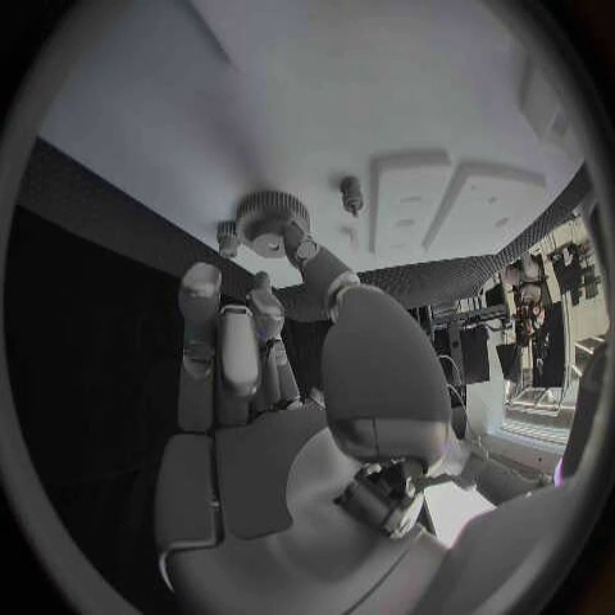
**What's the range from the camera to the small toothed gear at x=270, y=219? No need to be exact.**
roughly 12 cm

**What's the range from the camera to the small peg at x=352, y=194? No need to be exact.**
roughly 10 cm

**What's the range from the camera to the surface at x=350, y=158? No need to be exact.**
roughly 9 cm

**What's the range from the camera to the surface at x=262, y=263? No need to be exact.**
roughly 21 cm

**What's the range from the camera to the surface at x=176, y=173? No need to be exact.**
roughly 8 cm

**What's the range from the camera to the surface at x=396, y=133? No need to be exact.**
roughly 7 cm

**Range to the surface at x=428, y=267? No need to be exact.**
roughly 24 cm

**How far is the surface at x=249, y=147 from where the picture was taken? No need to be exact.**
roughly 8 cm

